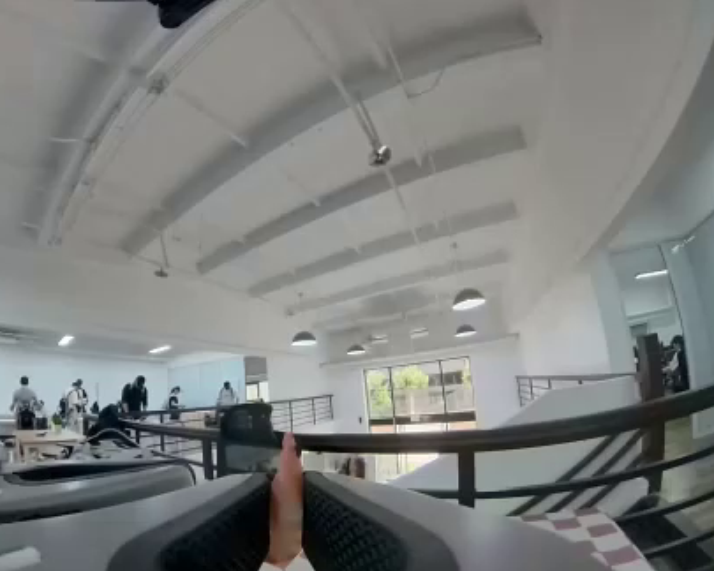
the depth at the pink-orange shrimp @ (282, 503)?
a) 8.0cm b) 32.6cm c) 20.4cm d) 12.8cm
a
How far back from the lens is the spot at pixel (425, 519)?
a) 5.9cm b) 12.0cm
a
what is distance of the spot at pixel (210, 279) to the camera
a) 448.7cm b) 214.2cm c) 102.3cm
a
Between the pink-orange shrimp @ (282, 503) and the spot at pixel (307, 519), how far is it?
1.3cm
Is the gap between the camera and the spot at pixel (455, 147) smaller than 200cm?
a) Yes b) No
b
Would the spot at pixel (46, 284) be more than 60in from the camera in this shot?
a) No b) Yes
b
